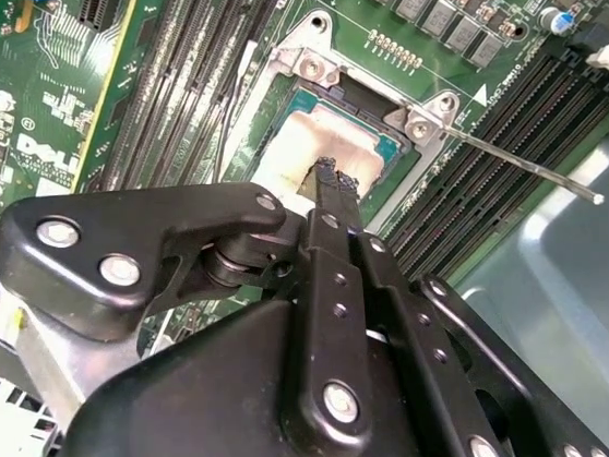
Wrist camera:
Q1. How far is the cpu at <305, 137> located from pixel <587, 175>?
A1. Approx. 116 millimetres

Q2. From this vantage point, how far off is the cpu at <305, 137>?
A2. Approx. 162 millimetres

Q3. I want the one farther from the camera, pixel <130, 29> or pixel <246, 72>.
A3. Pixel <246, 72>

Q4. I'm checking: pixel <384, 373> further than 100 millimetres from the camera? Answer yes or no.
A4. No

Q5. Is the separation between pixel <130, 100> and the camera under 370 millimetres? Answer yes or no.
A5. Yes

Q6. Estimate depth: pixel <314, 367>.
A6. Approx. 65 millimetres

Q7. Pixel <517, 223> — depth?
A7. Approx. 193 millimetres

